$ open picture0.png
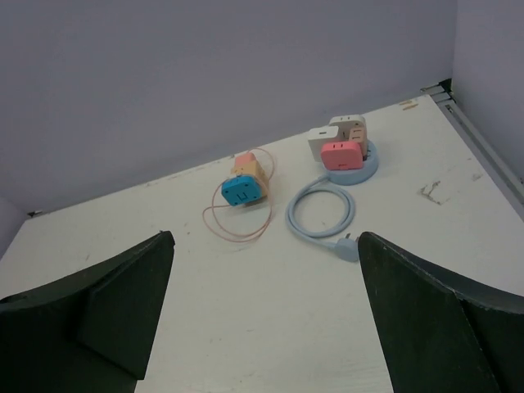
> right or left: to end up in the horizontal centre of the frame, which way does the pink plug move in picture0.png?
Left
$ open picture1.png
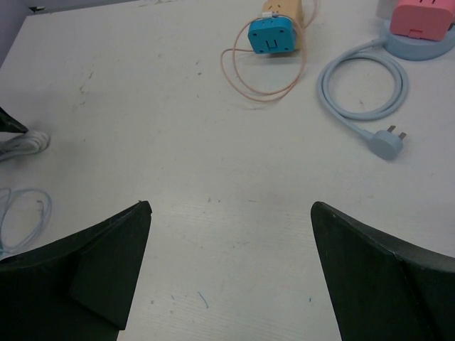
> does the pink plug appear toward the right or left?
Right
